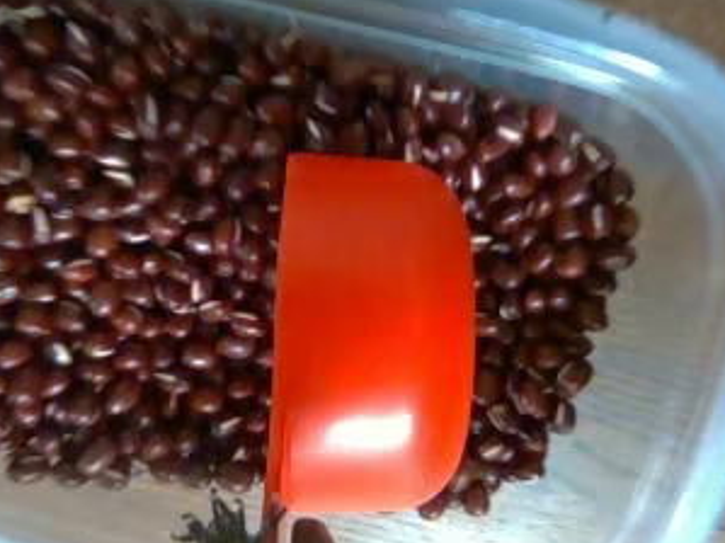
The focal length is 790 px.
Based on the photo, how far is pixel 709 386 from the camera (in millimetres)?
209

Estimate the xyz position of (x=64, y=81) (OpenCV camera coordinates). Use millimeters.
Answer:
(-51, -32, 129)

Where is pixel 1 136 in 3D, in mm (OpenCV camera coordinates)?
(-63, -24, 132)

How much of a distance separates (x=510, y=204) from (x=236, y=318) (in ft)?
0.190

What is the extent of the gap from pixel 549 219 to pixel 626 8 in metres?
0.061

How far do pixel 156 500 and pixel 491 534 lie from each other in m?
0.092

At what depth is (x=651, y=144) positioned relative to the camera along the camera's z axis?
0.631 ft

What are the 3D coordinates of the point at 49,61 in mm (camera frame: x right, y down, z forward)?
(-54, -36, 130)

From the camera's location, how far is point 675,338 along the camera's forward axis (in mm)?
206

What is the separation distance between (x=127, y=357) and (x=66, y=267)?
0.068 feet

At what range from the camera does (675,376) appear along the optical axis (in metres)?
0.208

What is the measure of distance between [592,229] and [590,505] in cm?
9.0

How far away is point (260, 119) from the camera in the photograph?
0.469 ft

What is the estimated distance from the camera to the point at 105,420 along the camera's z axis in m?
0.152

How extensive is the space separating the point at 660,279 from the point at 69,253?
141 millimetres

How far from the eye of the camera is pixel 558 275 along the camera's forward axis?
0.165 m

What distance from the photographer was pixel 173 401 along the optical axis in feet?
0.506

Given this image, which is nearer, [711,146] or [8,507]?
[711,146]

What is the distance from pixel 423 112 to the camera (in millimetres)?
151
